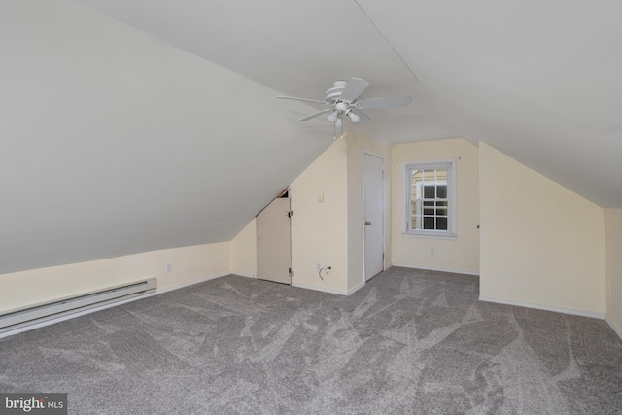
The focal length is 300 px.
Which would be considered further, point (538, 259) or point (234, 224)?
point (234, 224)

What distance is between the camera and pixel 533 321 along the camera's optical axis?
127 inches

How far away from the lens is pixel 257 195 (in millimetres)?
4473

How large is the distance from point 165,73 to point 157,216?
1969 millimetres

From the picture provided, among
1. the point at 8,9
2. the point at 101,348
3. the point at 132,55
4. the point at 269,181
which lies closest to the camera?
the point at 8,9

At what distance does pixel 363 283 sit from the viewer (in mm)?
4617

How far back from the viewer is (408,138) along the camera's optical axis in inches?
205

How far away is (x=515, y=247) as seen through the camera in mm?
3732

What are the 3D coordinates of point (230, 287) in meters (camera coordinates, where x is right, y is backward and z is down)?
(-1.23, -4.63, 1.22)

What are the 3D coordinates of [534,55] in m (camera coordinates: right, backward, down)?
(0.78, -1.06, -0.53)

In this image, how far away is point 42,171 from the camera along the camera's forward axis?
7.22 ft

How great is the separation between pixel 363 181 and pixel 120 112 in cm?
332

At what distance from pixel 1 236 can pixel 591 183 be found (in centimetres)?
495

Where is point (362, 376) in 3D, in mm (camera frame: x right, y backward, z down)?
(388, -2262, 1263)

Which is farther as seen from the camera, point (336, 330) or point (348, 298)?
point (348, 298)

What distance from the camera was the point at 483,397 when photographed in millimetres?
2004

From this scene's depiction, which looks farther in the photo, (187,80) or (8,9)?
(187,80)

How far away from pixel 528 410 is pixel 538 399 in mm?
170

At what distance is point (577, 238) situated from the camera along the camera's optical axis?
3.43 meters

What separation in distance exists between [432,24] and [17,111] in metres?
2.30

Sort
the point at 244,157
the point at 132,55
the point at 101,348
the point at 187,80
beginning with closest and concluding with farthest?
the point at 132,55 → the point at 187,80 → the point at 101,348 → the point at 244,157

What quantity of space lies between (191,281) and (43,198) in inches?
105

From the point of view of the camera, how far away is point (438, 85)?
2.23 metres
